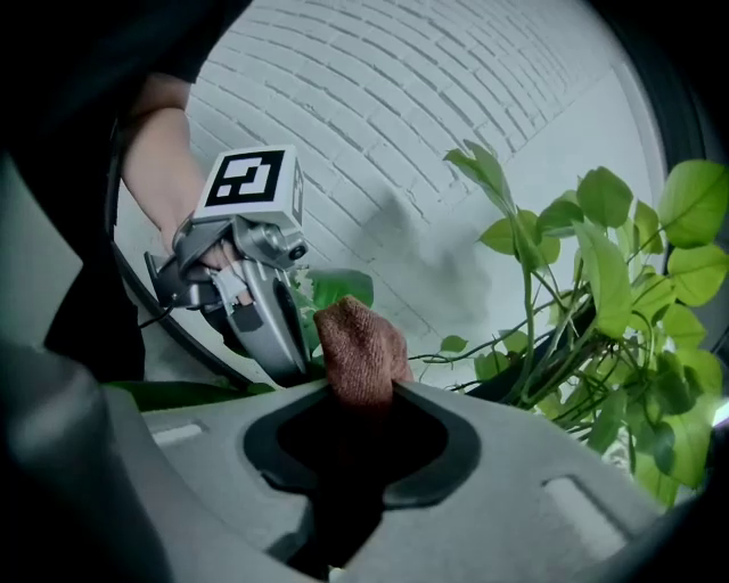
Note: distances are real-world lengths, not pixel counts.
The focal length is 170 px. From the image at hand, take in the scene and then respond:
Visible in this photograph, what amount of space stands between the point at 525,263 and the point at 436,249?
0.999 feet

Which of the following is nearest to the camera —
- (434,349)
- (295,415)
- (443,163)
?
(295,415)

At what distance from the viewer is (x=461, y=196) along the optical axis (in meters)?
0.364

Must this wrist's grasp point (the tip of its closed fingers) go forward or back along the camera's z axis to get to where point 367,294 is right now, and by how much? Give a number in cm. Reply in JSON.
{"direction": "forward", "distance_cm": 15.1}

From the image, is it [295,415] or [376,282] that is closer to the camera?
[295,415]

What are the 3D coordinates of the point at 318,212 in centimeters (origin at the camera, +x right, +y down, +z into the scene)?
(-12.2, -20.5, 41.0)

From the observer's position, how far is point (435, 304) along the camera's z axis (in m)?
0.501

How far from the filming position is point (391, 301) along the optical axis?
0.509 meters

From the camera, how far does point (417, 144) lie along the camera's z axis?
1.051ft

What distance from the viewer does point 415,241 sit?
1.398 ft

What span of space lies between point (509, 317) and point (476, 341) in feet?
0.478

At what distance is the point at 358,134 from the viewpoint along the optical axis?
32.0 centimetres

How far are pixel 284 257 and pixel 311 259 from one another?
1.103 ft

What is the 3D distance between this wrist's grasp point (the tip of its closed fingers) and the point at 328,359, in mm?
26

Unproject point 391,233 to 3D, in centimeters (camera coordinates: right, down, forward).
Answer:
(6.4, -14.8, 42.2)

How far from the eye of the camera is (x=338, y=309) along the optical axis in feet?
0.338

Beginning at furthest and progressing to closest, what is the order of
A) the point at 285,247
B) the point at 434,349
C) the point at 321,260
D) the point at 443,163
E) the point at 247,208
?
the point at 434,349
the point at 321,260
the point at 443,163
the point at 285,247
the point at 247,208

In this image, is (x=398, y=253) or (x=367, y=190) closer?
(x=367, y=190)

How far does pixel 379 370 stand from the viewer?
3.31 inches

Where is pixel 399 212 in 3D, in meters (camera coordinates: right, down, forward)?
(0.081, -0.196, 0.397)

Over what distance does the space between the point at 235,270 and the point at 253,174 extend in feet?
0.216

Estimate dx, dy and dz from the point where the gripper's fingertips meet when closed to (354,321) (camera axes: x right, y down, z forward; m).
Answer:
(0.001, -0.036, -0.010)

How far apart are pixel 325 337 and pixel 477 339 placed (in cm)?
64.4

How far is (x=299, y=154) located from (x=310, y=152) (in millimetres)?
30

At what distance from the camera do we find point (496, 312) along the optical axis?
1.625 feet

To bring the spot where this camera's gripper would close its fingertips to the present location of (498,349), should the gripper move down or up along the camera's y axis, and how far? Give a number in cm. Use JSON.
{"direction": "down", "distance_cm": 17.0}

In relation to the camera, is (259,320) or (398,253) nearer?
(259,320)
